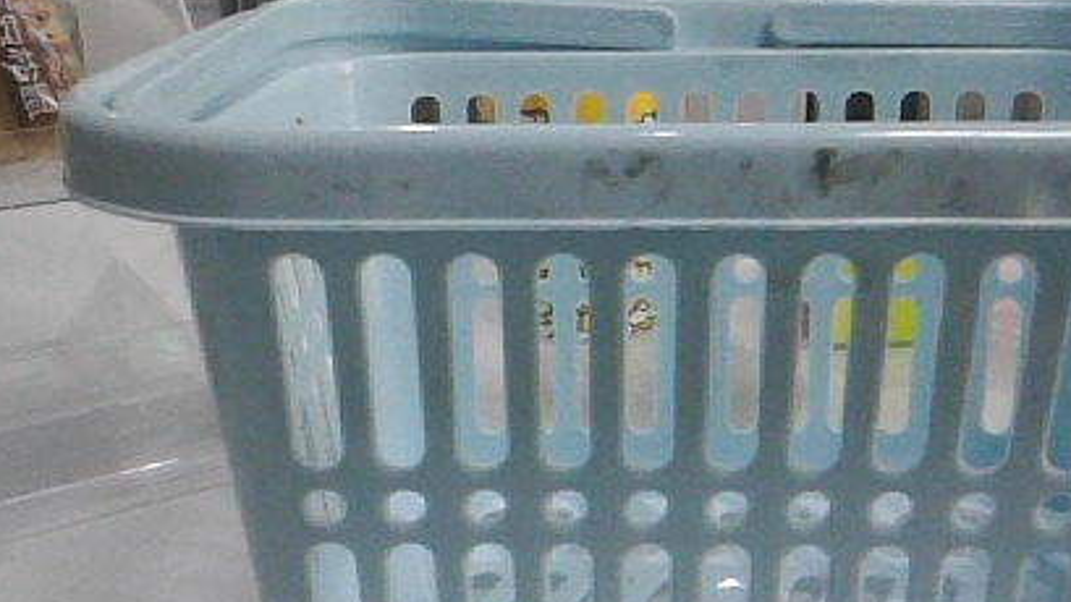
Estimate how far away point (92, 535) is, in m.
0.47
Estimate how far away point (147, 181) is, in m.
0.26
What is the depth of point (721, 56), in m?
0.45
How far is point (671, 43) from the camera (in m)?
0.45
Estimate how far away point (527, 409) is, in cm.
29.2
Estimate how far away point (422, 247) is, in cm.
27.3
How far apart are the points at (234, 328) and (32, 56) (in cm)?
32.0
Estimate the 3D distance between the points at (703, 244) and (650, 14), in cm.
20.5
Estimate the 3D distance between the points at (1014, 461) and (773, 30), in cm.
21.6
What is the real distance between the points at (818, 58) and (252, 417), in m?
0.25
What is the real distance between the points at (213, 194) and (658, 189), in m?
0.09
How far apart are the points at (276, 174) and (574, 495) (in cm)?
10.1
